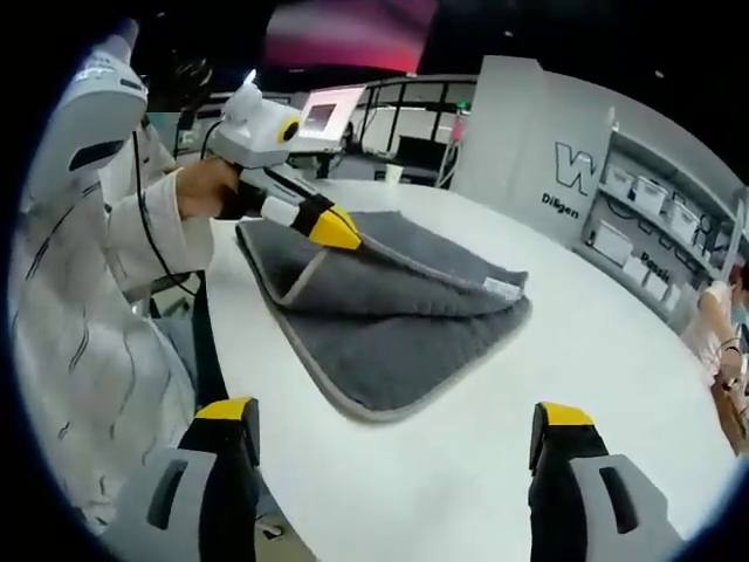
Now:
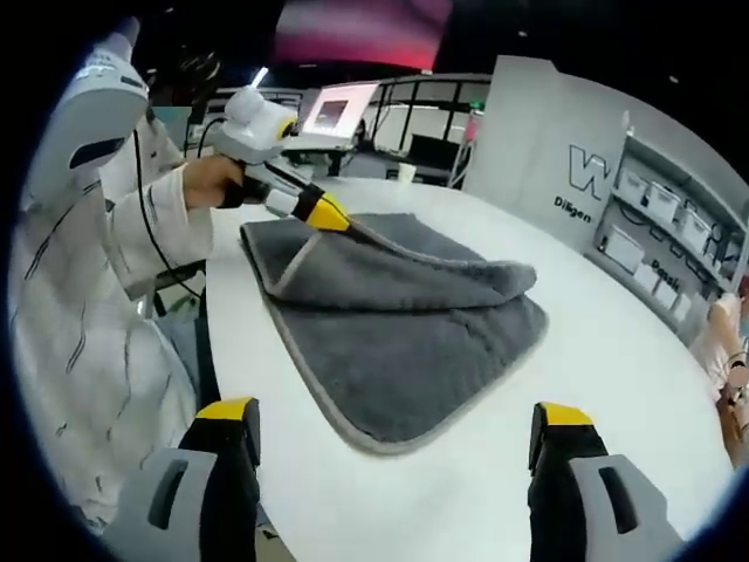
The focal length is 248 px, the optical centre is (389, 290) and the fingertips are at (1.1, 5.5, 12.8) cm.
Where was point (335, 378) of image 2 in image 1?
[343, 378]
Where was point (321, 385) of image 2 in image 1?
[328, 381]
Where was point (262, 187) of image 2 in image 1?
[260, 195]
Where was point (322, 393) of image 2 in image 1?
[329, 389]
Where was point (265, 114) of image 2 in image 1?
[264, 111]
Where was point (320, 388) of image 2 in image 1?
[327, 383]
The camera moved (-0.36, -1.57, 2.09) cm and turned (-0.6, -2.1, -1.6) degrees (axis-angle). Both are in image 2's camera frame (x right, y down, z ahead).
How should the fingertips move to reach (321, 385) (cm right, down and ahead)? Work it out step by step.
Match in image 1: (328, 381)
Lens distortion: too large to triangulate
Depth ≈ 16.0 cm
Right of the camera ≈ -4.7 cm
Down from the camera ≈ 6.7 cm
Offset = (right, down, depth) - fingertips = (-4.7, 6.7, 16.0) - (1.1, 5.5, 12.8) = (-5.8, 1.2, 3.2) cm
Is that point where the fingertips would close? no
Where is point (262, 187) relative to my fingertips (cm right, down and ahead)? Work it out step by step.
Match in image 1: (260, 195)
Lens distortion: too large to triangulate
Depth ≈ 21.6 cm
Right of the camera ≈ -13.0 cm
Down from the camera ≈ -10.6 cm
Offset = (right, down, depth) - fingertips = (-13.0, -10.6, 21.6) - (1.1, 5.5, 12.8) = (-14.1, -16.1, 8.8) cm
Is that point where the fingertips would close? no
